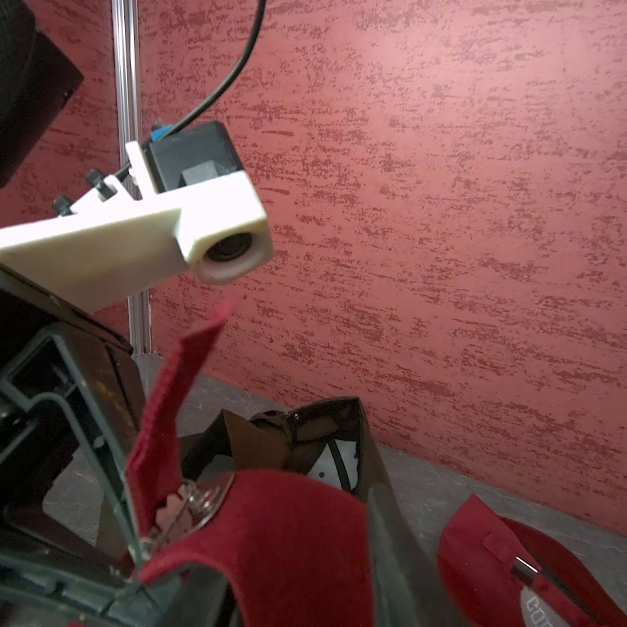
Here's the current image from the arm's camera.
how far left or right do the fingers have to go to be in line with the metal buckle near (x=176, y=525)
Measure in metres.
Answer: 0.035 m to the left.
